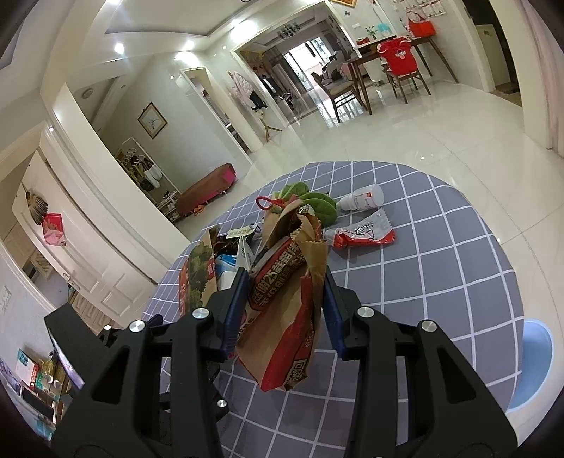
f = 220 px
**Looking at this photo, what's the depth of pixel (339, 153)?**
Approximately 205 cm

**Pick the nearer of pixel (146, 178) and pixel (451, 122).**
Pixel (451, 122)

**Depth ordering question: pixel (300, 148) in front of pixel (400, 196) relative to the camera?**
No

